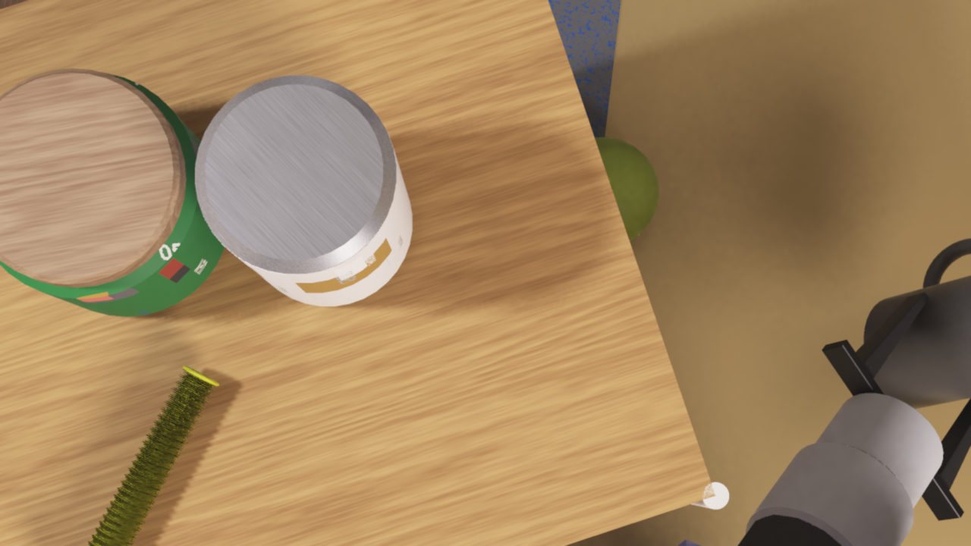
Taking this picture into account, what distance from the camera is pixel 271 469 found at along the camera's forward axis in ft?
2.137

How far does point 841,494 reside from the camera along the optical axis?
2.863 ft

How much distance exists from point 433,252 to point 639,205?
1.469 feet

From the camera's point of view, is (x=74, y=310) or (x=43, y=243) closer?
(x=43, y=243)

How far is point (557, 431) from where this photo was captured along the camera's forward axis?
65.3cm

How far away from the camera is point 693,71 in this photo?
1.164 meters

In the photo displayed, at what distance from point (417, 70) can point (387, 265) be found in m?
0.094

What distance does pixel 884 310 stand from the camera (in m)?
1.014

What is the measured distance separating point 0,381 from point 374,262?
0.567ft

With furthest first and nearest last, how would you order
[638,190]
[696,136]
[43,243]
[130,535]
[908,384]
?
1. [696,136]
2. [638,190]
3. [908,384]
4. [130,535]
5. [43,243]

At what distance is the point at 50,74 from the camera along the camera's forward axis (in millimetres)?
569

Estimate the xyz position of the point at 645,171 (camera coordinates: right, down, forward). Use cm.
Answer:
(10.5, -6.7, 109.7)

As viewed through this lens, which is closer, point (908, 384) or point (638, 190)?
point (908, 384)

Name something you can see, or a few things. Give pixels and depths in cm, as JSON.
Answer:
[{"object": "bolt", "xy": [154, 462], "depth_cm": 63.3}, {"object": "can", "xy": [306, 189], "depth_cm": 54.0}]

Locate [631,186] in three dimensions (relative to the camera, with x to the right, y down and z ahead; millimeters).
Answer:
(95, -57, 1087)

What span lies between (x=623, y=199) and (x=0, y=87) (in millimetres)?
505

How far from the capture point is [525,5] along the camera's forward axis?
2.205ft

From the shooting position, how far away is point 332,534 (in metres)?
0.649
